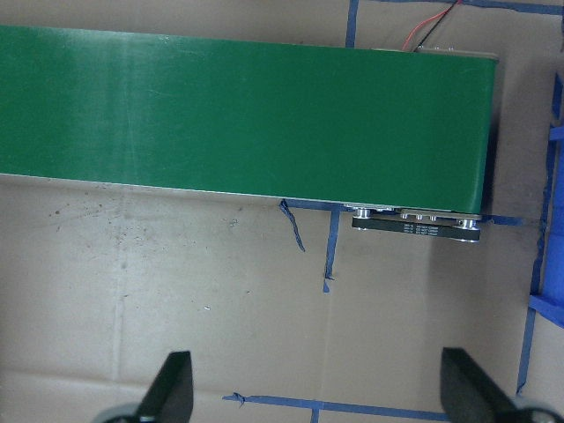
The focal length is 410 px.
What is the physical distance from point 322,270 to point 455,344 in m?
0.176

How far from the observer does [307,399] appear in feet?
1.597

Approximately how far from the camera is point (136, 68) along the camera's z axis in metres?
0.403

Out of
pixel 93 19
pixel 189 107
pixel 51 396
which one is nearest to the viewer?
pixel 189 107

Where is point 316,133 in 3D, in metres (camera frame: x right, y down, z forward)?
(0.032, -0.076, 0.398)

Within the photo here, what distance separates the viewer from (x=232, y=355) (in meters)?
0.487

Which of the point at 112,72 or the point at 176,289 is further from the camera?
the point at 176,289

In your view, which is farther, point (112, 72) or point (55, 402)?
point (55, 402)

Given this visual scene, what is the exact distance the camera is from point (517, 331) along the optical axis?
0.471 meters

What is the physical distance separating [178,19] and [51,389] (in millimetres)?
467

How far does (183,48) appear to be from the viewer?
399 mm

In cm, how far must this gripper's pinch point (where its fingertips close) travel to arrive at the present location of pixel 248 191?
26.0

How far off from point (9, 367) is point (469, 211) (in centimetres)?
56.1

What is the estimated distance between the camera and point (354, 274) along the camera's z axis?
0.475 m

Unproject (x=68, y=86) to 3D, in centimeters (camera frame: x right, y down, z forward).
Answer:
(-21.5, -12.4, 40.7)

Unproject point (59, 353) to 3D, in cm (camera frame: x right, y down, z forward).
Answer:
(-27.3, 17.3, 49.6)

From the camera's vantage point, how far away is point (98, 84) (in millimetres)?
405

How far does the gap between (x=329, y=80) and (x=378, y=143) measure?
7.7cm

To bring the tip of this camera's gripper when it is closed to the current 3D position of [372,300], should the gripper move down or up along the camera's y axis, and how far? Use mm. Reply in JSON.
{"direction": "down", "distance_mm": 46}

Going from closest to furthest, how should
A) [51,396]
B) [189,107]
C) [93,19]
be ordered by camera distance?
[189,107], [93,19], [51,396]

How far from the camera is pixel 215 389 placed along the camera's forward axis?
0.491m

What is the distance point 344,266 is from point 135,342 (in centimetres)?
26.5

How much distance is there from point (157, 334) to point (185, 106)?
27.1cm

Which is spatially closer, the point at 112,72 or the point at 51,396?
the point at 112,72

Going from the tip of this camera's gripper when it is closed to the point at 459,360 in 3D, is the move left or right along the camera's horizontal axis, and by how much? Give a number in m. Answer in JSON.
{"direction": "right", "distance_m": 0.045}

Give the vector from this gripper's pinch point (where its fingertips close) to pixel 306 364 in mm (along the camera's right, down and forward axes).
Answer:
(15, 123, 324)

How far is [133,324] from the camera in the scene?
49.0 centimetres
